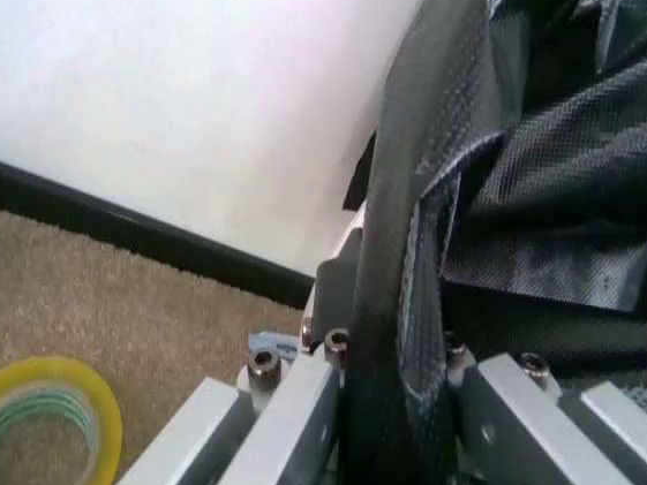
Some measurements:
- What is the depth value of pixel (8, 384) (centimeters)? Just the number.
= 31.3
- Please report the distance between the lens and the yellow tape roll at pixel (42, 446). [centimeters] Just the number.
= 33.5
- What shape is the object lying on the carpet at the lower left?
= A round ring
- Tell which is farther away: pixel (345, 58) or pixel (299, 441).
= pixel (345, 58)
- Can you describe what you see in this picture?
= Your gripper's grey fingers are around a fold of black material, with a roll of tape on a beige-brown carpet to the left and a white surface with a black edge behind.
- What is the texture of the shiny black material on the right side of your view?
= It is wrinkled and has a fine woven, grid-like texture.
